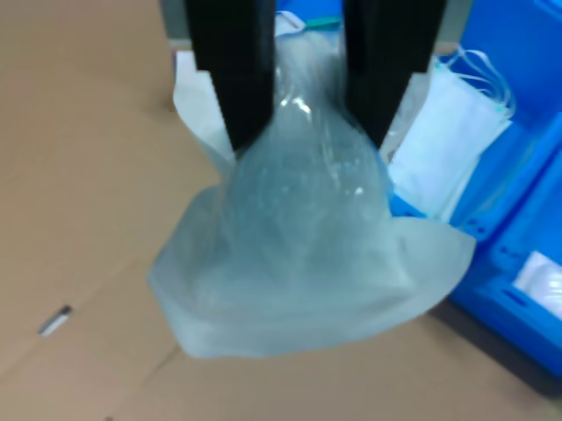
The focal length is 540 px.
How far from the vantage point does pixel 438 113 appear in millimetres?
539

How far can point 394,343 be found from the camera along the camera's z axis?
1.469 feet

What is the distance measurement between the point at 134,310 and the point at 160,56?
270 mm

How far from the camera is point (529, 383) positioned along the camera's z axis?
0.456m

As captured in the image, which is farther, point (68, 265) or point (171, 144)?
point (171, 144)

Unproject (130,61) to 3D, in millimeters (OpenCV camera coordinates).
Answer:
(-151, -146, 538)

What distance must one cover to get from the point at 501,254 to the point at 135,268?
0.274 metres

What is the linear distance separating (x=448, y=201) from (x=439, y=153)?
5.0 centimetres

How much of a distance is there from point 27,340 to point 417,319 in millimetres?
304

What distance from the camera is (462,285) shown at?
0.439m

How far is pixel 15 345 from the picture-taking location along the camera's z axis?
0.383 meters

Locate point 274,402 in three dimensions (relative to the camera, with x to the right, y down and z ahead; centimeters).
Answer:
(-0.7, 14.3, 40.3)

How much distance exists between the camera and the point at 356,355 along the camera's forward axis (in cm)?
43.5

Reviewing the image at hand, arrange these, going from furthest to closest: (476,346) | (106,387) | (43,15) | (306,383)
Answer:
(43,15) > (476,346) > (306,383) > (106,387)

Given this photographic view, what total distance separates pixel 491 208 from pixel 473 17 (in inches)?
8.80

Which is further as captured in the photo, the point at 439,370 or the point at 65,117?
the point at 65,117

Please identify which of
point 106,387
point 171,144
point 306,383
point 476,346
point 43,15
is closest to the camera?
point 106,387

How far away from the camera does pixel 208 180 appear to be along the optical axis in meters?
0.488

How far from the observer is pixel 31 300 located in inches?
15.79

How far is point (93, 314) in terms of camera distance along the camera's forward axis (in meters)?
0.406

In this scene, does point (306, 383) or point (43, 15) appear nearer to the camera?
point (306, 383)

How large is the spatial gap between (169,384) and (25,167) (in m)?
0.218

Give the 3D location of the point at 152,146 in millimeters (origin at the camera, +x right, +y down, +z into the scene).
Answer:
(-119, -58, 494)
